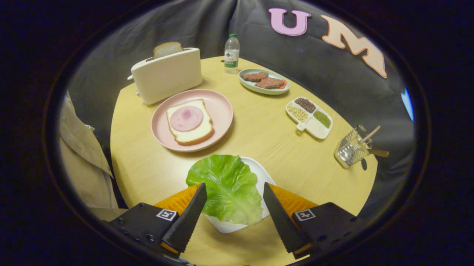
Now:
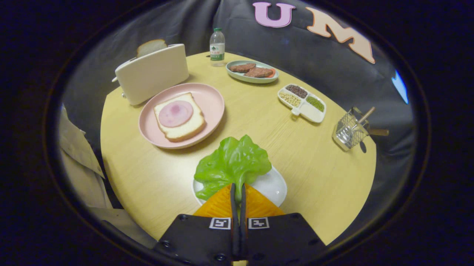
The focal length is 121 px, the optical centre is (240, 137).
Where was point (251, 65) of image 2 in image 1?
[263, 75]
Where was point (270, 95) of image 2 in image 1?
[278, 108]
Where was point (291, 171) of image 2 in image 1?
[288, 183]
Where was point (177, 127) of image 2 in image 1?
[187, 132]
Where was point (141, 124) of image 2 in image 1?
[153, 125]
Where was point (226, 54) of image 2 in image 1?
[240, 61]
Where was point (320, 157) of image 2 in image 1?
[319, 172]
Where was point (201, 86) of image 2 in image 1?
[213, 94]
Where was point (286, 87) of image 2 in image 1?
[295, 100]
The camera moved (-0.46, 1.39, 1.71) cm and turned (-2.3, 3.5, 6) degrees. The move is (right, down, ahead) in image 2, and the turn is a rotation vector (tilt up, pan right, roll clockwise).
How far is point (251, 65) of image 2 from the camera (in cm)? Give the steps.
Match in image 1: (263, 75)
Lens distortion: too large to triangulate
Depth ≈ 41.9 cm
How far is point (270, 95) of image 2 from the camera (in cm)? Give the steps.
Match in image 1: (278, 108)
Lens distortion: too large to triangulate
Depth ≈ 34.5 cm
